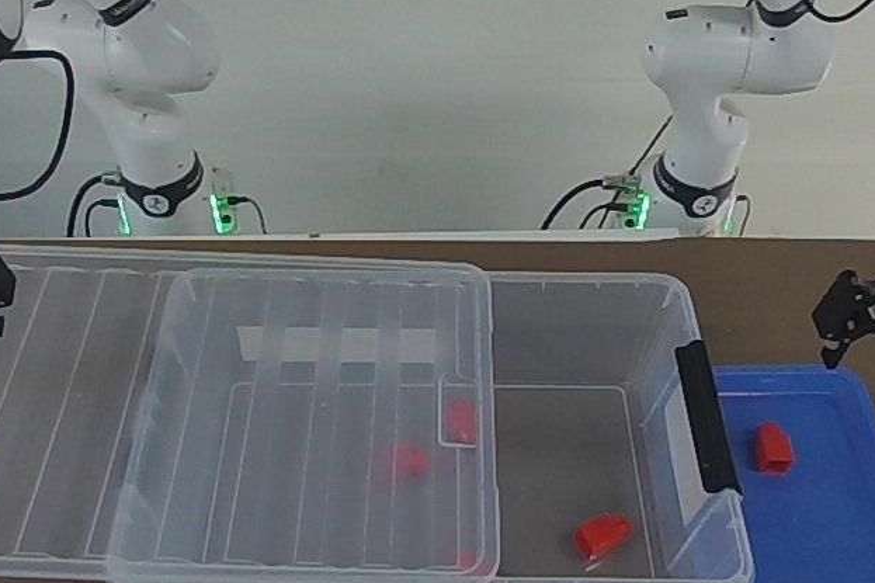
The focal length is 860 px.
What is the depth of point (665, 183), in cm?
131.9
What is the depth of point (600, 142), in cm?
188.6
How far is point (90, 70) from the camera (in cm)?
111.1
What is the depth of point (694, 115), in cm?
119.4
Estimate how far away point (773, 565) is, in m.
0.954
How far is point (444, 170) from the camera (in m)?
1.937
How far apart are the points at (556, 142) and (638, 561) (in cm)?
118.2
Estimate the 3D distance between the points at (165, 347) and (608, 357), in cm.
55.9
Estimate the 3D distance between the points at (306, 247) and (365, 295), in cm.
32.7
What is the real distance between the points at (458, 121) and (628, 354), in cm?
91.0
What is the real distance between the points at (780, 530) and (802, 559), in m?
0.039
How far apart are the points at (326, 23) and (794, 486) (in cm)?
119.7
